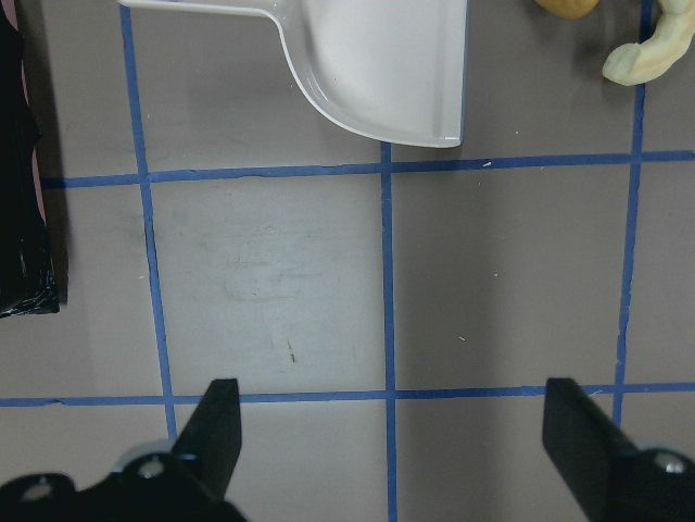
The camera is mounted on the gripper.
the surface at (414, 326) distance to camera = 0.526 metres
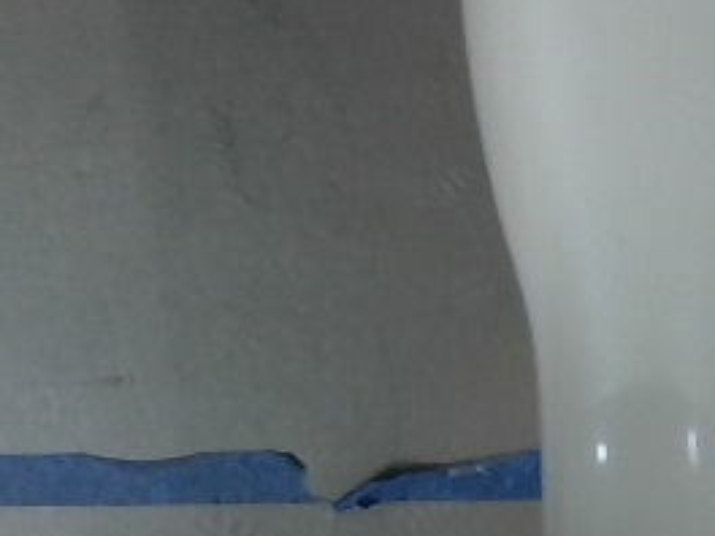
the surface at (599, 407) distance to camera = 0.129 metres
